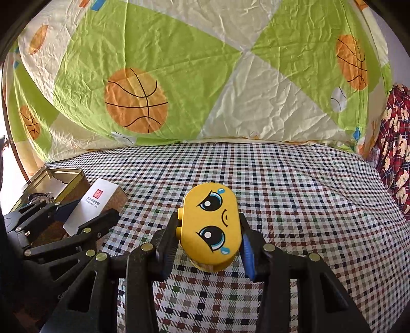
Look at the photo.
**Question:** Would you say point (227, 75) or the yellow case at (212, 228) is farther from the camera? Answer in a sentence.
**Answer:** Between point (227, 75) and the yellow case at (212, 228), the more distant from the lens is point (227, 75).

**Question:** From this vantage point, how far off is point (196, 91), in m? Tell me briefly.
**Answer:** Point (196, 91) is at a depth of 0.275 metres.

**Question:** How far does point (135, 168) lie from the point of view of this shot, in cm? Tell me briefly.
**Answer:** The depth of point (135, 168) is 29.9 centimetres.

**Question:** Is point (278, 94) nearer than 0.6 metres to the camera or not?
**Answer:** yes

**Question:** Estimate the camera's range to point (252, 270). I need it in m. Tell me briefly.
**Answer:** In camera coordinates, point (252, 270) has a depth of 0.066 metres.

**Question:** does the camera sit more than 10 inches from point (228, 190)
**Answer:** no

